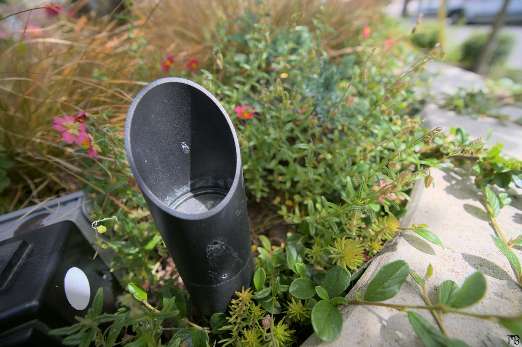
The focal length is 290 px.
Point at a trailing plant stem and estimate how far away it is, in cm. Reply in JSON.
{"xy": [434, 308], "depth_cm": 15.3}
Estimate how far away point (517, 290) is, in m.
0.180
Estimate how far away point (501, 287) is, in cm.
18.2
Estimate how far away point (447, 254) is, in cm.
20.3
